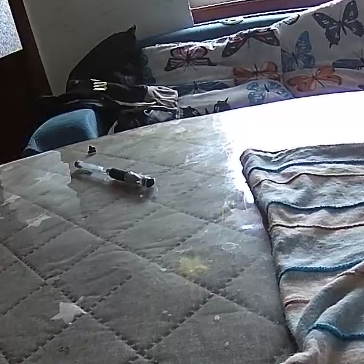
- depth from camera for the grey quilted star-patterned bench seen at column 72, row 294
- 0.249 m.
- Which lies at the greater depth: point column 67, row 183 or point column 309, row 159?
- Point column 67, row 183.
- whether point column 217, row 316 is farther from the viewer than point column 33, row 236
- No.
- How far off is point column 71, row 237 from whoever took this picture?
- 0.322 m.
